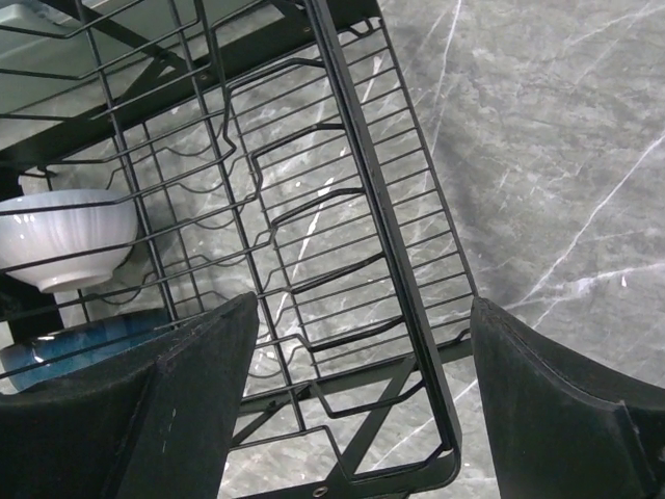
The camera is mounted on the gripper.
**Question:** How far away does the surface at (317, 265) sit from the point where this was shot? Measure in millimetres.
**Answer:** 418 millimetres.

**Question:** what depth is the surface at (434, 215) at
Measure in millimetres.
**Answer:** 382 millimetres.

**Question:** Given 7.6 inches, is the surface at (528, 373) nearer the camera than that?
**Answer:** Yep.

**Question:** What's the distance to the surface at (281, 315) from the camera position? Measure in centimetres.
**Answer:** 43.2 centimetres.

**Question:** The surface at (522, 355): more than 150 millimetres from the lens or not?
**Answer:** Nope.

